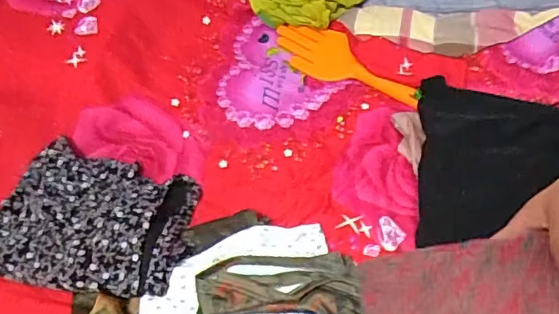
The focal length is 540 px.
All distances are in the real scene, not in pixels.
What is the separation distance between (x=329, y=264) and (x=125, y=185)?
0.991ft

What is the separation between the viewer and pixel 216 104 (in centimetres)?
84.1

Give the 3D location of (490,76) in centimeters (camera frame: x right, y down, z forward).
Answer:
(31.8, -12.1, 78.1)

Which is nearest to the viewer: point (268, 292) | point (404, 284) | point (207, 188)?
point (404, 284)

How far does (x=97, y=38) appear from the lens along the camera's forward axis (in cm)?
84.6

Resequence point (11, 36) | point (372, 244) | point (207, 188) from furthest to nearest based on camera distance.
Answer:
point (11, 36) → point (207, 188) → point (372, 244)

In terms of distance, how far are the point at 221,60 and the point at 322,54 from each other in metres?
0.163

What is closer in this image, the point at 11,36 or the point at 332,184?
the point at 332,184

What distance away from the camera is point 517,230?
1.316ft

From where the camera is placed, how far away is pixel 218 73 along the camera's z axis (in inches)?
33.97

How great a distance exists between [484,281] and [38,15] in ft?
2.510

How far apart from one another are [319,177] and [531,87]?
0.343 m

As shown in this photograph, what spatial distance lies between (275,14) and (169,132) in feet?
0.853

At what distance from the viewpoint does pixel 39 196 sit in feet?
2.517

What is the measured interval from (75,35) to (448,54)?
0.572m

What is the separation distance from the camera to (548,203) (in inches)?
15.70

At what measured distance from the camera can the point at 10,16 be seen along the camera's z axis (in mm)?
855

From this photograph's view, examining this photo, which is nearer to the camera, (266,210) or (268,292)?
(268,292)

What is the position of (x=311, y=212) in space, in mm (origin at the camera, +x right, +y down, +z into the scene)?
(43, 73, 718)

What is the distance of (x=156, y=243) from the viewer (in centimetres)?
66.9

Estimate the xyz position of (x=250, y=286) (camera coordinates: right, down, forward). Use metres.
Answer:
(-0.031, 0.145, 0.613)

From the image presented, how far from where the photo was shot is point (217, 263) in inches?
25.91

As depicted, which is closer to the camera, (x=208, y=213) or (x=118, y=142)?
(x=208, y=213)
